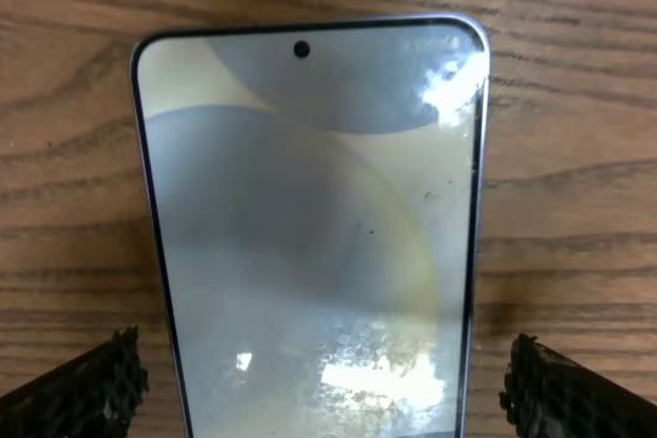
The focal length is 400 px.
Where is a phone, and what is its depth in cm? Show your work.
Position in the image: (310, 122)
Edges: (155, 229), (477, 225)
Size in pixels = √((477 − 155)² + (229 − 225)²) = 322 px
Actual size ≈ 7.6 cm
Depth = focal length × actual size ÷ size in pixels = 400 × 7.6 ÷ 322 = 9.4 cm
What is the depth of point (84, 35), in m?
0.09
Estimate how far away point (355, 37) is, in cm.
8.2
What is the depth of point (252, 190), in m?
0.09
